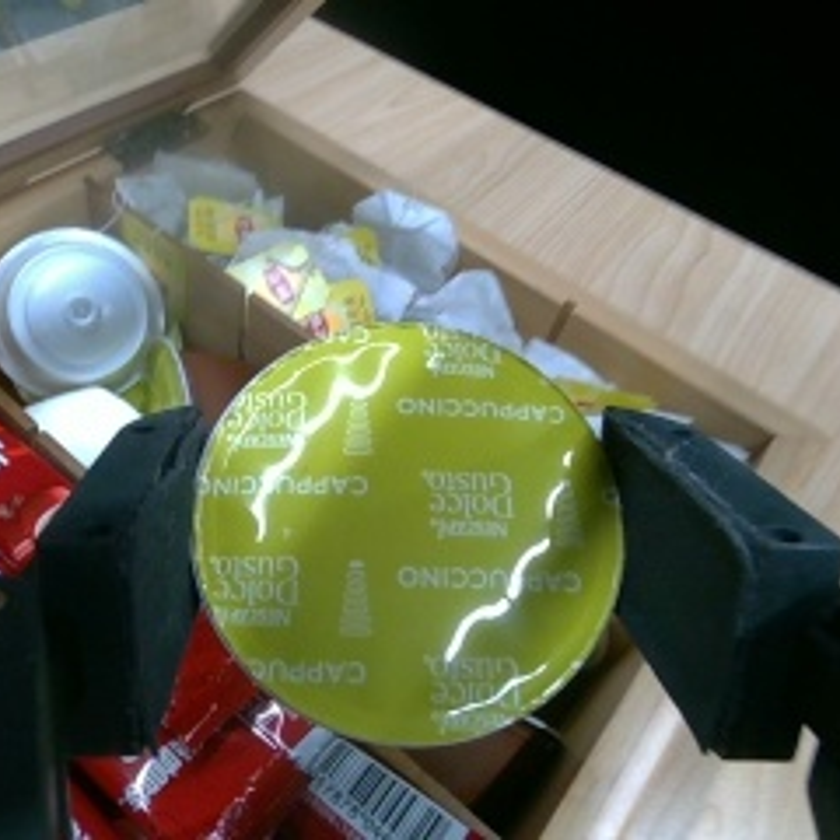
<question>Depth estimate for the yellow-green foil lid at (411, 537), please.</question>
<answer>0.081 m</answer>
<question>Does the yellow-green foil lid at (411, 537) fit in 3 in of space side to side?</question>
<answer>yes</answer>
